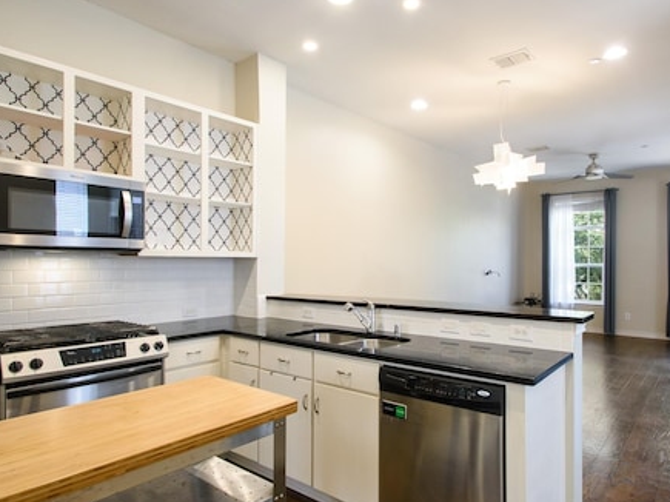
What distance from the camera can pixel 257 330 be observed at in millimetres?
3001

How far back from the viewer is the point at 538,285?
8.91 m

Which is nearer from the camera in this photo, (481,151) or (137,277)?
(137,277)

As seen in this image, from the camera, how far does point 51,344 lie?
2257mm

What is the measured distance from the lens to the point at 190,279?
3.50m

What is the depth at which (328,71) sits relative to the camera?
12.7ft

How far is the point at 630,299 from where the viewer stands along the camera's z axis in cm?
779

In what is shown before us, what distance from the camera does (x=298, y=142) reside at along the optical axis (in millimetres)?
4296

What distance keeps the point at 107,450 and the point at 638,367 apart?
6334 millimetres

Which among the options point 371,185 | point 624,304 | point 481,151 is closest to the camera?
point 371,185

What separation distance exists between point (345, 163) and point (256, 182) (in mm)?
1523

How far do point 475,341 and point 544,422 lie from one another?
0.62 m

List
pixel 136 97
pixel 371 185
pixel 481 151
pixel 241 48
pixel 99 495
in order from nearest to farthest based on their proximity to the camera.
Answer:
pixel 99 495
pixel 136 97
pixel 241 48
pixel 371 185
pixel 481 151

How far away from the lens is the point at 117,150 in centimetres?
301

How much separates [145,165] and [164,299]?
0.96 metres

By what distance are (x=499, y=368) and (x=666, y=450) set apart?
2.35m

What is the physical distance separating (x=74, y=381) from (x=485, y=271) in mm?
6597

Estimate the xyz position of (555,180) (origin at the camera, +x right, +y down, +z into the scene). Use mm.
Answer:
(4404, -1398, 8669)

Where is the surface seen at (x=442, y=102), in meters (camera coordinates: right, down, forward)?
(1.11, -1.52, 4.52)

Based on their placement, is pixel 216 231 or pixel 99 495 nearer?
pixel 99 495

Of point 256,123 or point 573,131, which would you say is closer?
point 256,123

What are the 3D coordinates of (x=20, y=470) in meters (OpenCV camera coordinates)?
(-0.71, 0.50, 1.07)

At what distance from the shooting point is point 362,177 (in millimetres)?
5017
